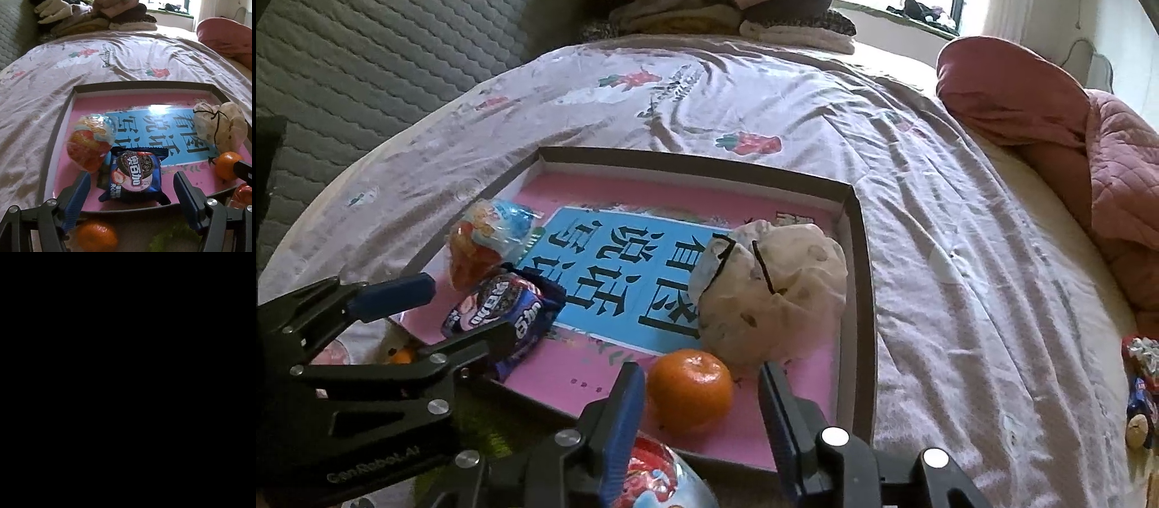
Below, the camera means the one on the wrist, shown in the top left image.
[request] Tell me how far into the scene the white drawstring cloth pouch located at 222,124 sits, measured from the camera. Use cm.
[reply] 16.8
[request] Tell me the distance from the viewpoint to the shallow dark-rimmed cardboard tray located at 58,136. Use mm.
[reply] 191
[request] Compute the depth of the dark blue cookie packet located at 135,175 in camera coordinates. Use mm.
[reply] 134
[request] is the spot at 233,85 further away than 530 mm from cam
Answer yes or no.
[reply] No.
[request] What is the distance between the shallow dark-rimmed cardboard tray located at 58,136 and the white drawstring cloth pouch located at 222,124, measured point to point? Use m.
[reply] 0.230
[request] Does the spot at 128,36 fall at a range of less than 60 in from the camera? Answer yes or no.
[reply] Yes.
